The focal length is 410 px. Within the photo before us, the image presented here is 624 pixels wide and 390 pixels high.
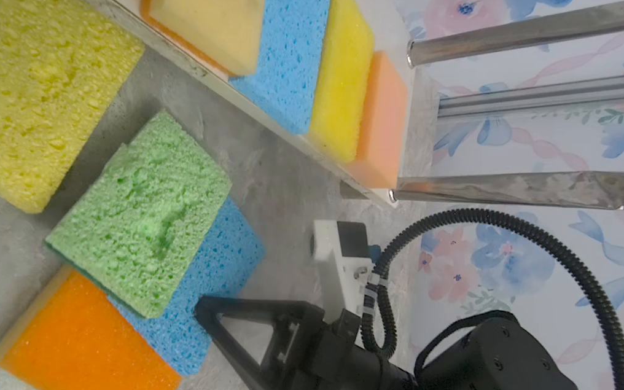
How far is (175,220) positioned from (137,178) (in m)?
0.033

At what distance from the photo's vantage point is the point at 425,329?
0.838 meters

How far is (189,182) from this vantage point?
0.259 metres

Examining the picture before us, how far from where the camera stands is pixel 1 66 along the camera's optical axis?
0.629ft

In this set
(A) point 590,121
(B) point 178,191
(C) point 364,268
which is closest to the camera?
(B) point 178,191

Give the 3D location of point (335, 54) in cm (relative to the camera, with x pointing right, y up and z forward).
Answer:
(1.6, 10.1, 33.6)

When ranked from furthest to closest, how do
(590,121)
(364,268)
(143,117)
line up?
(590,121), (364,268), (143,117)

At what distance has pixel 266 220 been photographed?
402 millimetres

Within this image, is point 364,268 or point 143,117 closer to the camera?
point 143,117

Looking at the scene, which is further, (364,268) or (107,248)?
(364,268)

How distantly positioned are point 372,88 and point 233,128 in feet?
0.423

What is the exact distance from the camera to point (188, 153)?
0.858ft

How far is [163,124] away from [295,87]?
0.319ft

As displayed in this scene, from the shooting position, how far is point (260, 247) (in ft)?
1.157

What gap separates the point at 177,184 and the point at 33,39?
4.03 inches

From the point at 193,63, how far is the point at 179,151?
5.1 cm

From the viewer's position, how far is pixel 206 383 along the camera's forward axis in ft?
1.090

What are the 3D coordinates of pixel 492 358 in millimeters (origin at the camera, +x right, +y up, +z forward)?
(99, -87, 237)

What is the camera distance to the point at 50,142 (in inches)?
8.35

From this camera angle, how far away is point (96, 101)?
234 millimetres

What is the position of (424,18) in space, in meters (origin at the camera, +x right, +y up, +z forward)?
(0.179, 0.268, 0.729)

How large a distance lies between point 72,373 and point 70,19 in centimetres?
18.6

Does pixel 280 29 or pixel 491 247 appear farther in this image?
pixel 491 247
